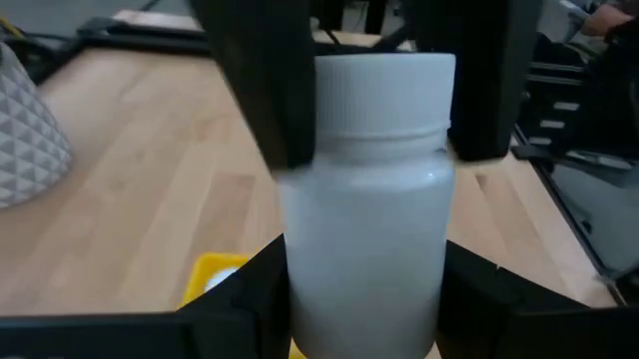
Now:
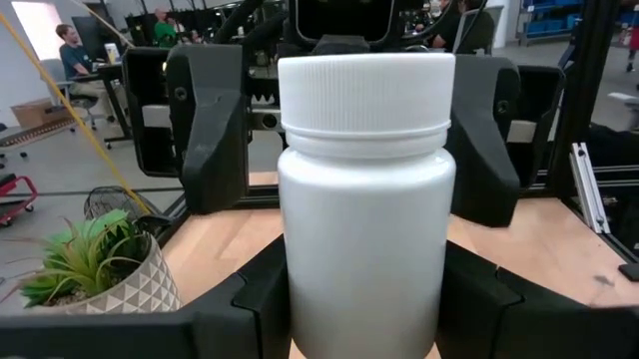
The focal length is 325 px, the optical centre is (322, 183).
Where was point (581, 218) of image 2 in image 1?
hidden
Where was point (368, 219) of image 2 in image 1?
moved
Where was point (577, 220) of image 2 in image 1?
hidden
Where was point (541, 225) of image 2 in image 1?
hidden
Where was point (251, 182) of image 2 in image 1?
[164, 24]
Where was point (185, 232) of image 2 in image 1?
[74, 69]
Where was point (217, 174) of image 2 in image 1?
moved
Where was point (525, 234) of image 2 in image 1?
hidden
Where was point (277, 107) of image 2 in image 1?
out of view
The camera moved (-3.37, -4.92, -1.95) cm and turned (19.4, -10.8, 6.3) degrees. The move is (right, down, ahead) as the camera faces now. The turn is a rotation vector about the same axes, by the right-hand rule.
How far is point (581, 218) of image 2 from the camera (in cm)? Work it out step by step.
Match in image 1: hidden, so can't triangulate
Depth ≈ 52.9 cm
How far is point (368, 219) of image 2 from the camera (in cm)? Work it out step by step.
Match in image 1: it moved, so can't triangulate
Depth ≈ 6.2 cm
